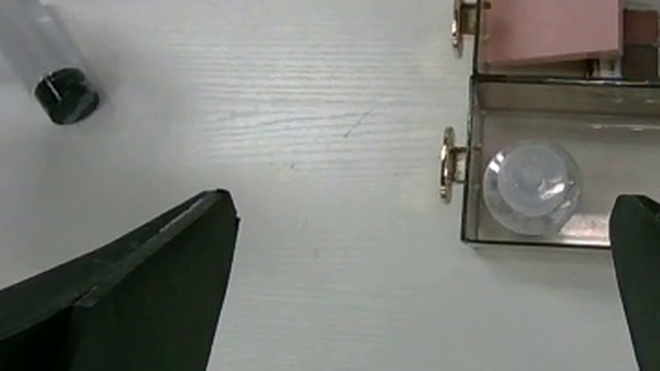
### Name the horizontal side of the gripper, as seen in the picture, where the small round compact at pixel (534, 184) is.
right

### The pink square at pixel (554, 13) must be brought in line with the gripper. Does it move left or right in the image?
left

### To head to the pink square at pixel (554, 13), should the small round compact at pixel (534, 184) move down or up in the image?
up

